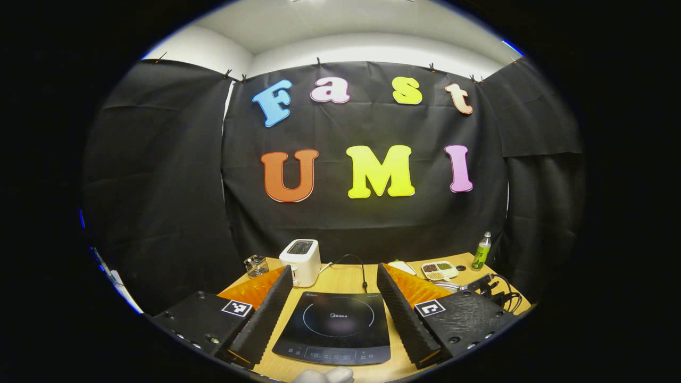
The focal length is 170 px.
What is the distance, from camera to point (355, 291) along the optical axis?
539 millimetres

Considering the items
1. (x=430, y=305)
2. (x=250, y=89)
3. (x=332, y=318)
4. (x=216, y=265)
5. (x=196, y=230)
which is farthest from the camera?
(x=250, y=89)

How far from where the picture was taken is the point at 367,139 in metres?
0.818

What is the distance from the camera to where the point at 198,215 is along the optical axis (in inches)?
23.95

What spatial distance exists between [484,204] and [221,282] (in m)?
1.606

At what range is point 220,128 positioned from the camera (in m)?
0.732

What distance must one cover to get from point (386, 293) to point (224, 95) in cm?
124.2

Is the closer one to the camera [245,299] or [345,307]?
[245,299]

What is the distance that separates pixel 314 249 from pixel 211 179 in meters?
0.664

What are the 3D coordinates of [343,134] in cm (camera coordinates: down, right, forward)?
(-34.7, 2.6, 82.2)

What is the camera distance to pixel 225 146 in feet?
2.603

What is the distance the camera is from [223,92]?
68.7 centimetres

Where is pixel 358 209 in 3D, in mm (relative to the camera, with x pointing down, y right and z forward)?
(86, 99, 830)

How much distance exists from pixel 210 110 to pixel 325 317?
3.897 ft

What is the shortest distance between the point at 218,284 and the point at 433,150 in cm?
144.0

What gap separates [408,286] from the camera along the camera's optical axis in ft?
0.317

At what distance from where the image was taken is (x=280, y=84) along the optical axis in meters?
0.803

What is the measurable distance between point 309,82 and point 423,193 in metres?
0.976

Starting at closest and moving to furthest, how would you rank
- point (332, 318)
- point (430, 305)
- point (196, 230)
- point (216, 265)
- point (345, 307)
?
point (430, 305)
point (332, 318)
point (345, 307)
point (196, 230)
point (216, 265)

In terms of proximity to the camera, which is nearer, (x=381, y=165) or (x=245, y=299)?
(x=245, y=299)

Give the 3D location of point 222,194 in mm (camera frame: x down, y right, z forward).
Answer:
(6, -634, 771)

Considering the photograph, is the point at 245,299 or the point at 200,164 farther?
the point at 200,164

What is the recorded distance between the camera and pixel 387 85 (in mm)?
781
